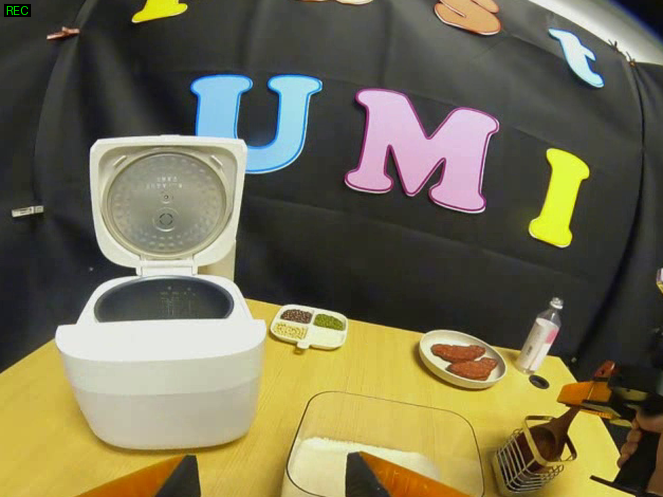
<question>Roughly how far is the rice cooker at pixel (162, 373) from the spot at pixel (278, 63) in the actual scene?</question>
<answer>0.833 metres</answer>
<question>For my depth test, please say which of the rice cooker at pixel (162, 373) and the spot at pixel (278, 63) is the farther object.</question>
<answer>the spot at pixel (278, 63)</answer>
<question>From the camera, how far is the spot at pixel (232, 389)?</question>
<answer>0.303 metres</answer>
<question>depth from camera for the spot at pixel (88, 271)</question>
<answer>0.867 metres</answer>
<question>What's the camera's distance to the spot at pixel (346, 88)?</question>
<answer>0.757 metres</answer>
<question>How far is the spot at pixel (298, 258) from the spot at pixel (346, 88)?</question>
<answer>0.510 metres</answer>
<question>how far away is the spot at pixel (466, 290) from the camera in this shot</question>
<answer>0.845 metres</answer>
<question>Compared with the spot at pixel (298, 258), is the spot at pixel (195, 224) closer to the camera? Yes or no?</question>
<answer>yes</answer>
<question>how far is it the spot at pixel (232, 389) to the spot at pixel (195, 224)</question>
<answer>0.321 metres</answer>
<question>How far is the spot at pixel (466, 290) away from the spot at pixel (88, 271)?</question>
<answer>1.122 metres</answer>
